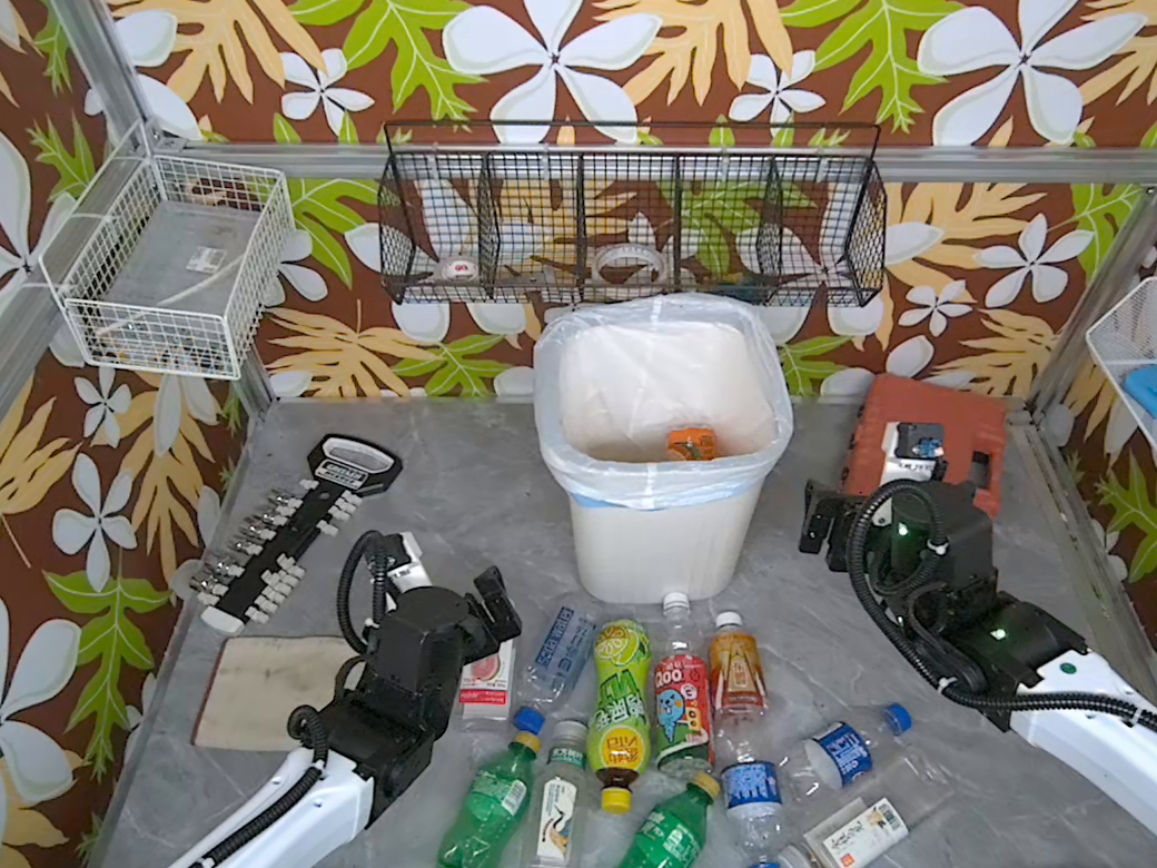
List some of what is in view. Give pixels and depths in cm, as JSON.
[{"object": "brown tea bottle", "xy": [738, 679], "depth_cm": 88.7}, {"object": "orange juice bottle", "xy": [691, 443], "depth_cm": 99.9}, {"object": "white wire basket", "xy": [169, 265], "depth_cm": 86.7}, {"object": "clear tape roll", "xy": [622, 260], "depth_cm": 100.0}, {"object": "tall green yellow bottle", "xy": [619, 706], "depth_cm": 86.1}, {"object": "blue cap water bottle", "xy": [840, 755], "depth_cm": 83.8}]
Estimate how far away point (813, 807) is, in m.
0.844
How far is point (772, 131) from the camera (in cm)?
93.0
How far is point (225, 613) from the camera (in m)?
0.987
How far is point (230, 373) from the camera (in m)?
0.818
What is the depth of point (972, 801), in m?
0.868
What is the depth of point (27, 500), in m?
0.763
